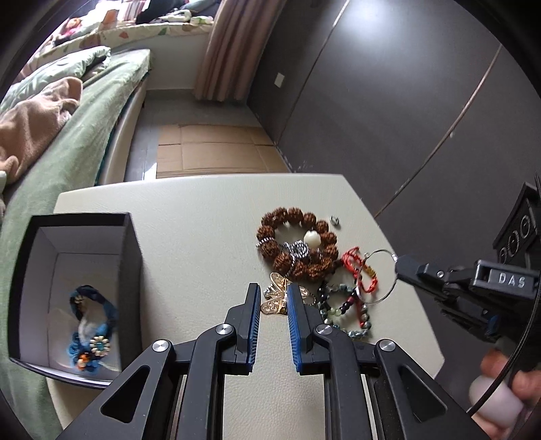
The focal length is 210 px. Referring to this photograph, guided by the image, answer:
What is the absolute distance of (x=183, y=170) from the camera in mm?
834

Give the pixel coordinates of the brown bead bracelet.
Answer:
(298, 244)

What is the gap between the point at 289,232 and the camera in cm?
23.2

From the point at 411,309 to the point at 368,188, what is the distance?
54.3cm

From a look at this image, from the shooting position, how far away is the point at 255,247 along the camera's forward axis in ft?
0.677

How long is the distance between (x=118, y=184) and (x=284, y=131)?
3.470 ft

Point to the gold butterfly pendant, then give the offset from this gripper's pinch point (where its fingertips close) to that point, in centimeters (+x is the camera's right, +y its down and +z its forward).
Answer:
(275, 302), offset (0.3, 2.5, 4.8)

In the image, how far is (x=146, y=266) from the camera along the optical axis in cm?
15.6

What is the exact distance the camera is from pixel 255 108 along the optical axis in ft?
4.389

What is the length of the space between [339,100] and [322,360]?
2.960 feet

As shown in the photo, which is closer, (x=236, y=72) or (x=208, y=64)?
(x=208, y=64)

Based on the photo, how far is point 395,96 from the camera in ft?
1.573

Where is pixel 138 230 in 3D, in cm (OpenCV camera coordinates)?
(-12.8, -0.5, 17.1)

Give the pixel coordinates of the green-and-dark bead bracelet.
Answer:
[342,311]

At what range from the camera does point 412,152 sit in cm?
48.8

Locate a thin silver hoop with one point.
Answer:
[379, 276]

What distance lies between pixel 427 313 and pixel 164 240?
0.709 m

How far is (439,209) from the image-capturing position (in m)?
0.446

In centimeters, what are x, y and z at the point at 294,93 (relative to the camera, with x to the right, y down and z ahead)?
(12.0, -75.9, 92.7)

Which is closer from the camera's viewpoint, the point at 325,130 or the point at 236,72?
the point at 325,130

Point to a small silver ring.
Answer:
(335, 221)

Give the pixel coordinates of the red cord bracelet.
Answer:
[358, 271]

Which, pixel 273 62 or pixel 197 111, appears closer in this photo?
pixel 273 62
